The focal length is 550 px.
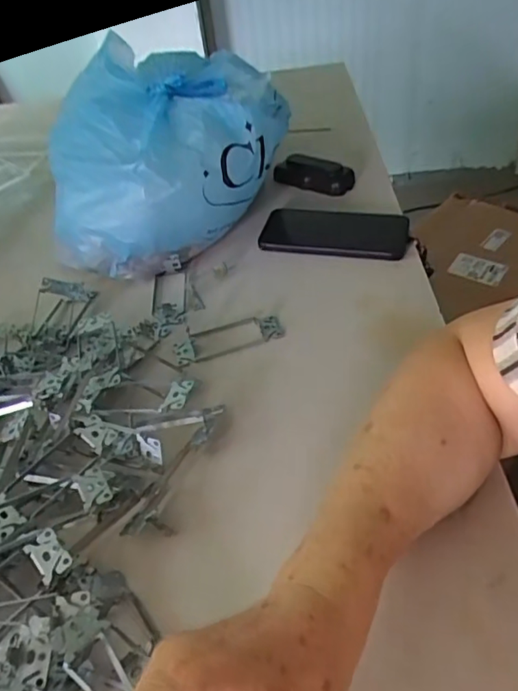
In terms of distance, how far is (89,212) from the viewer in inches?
23.00

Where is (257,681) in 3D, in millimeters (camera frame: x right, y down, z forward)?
(0, 137, 224)

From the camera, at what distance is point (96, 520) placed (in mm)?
399

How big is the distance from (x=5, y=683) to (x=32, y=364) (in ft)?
0.924

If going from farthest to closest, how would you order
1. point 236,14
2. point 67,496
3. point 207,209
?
1. point 236,14
2. point 207,209
3. point 67,496

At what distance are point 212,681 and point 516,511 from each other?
0.255 meters

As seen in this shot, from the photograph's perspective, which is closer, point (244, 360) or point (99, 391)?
point (99, 391)

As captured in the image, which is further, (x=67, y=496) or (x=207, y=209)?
(x=207, y=209)

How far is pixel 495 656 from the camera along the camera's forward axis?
0.317 m

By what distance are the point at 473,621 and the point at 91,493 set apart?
266mm

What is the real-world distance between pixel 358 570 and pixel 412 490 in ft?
0.212

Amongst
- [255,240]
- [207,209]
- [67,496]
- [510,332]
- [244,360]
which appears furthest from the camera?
[255,240]

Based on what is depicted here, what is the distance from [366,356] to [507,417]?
0.494ft

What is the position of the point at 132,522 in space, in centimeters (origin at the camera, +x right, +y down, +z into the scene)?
(-9.1, 12.7, 39.3)

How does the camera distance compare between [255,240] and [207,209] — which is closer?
[207,209]

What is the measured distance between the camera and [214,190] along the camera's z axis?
22.45 inches

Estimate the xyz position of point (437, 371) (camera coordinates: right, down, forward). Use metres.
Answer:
(0.122, 0.018, 0.373)

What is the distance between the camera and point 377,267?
59.7cm

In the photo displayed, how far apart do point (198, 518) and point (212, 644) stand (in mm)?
168

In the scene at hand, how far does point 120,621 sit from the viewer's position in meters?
0.357

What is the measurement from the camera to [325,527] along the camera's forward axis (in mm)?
310

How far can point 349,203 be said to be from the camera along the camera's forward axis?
0.672 meters

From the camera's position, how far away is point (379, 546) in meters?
0.295
